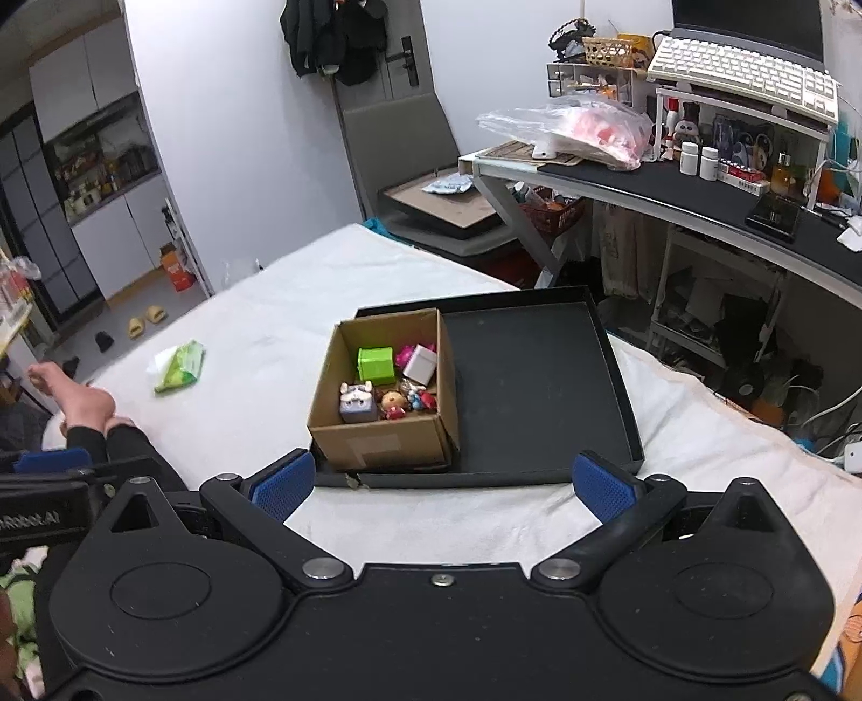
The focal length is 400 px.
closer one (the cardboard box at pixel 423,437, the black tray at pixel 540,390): the cardboard box
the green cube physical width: 5.0 cm
